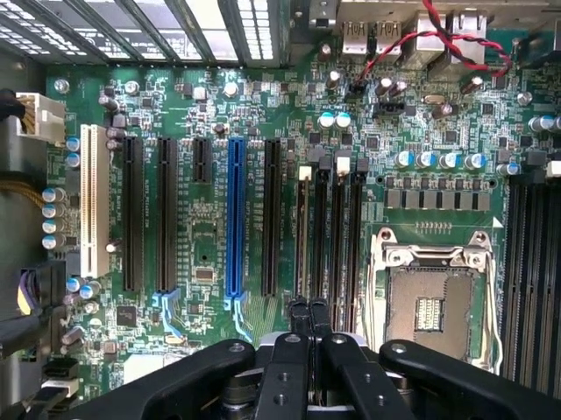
**Question:** If I'm looking through this camera, how far away is the spot at pixel <192, 149>, in millimeters? Leave out the unit.
**Answer:** 203

**Question:** If I'm looking through this camera, how far away is the CPU socket at <429, 302>, in millimeters? Leave out the unit.
**Answer:** 203

**Question:** If I'm looking through this camera, how far away is the spot at pixel <439, 162>, in millimeters? Leave out the unit.
**Answer:** 199

**Question:** If I'm looking through this camera, how far away is the spot at pixel <28, 158>, in millimeters? Leave out the unit.
**Answer:** 198

**Question:** If I'm looking through this camera, how far away is the spot at pixel <101, 302>, in millimeters? Leave out the unit.
**Answer:** 208

**Question:** If I'm looking through this camera, how far away is the spot at pixel <65, 12>, in millimeters? Leave out the unit.
**Answer:** 145

**Question:** Distance, the CPU socket at <429, 302> to the spot at pixel <28, 158>, in millimeters? Leave out the unit.
**Answer:** 249

**Question:** Checking: how far is the spot at pixel <87, 301> from my camera right now, in millimeters? Leave out the unit.
**Answer:** 208

